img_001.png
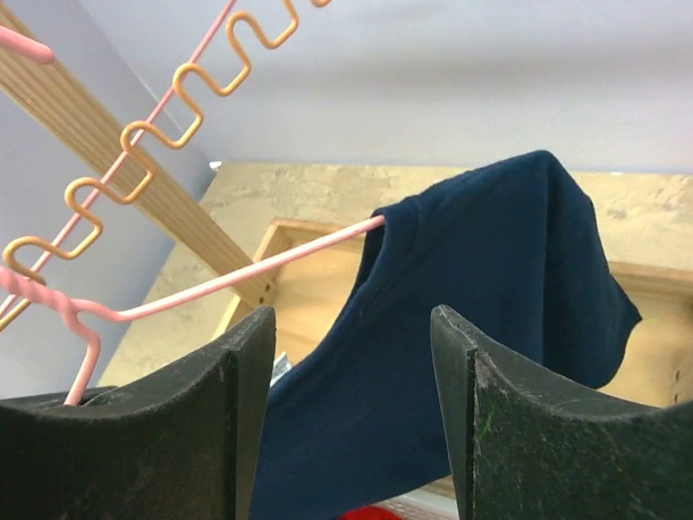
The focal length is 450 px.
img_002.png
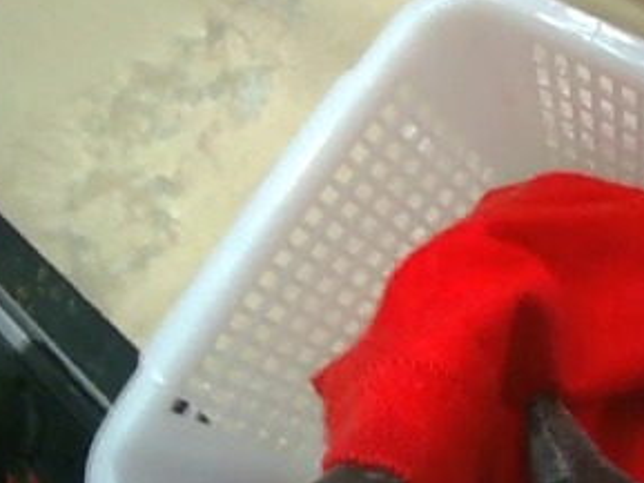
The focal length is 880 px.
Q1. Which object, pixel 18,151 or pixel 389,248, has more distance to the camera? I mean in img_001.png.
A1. pixel 18,151

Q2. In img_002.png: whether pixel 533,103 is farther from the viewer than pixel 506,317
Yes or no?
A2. Yes

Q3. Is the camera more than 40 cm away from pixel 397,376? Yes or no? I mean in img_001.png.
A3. No

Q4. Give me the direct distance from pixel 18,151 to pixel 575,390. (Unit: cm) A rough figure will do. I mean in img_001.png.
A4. 75

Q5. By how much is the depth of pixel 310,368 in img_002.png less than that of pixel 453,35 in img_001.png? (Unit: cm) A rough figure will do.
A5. 13

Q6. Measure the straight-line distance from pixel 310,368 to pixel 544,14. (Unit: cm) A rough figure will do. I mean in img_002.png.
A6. 18

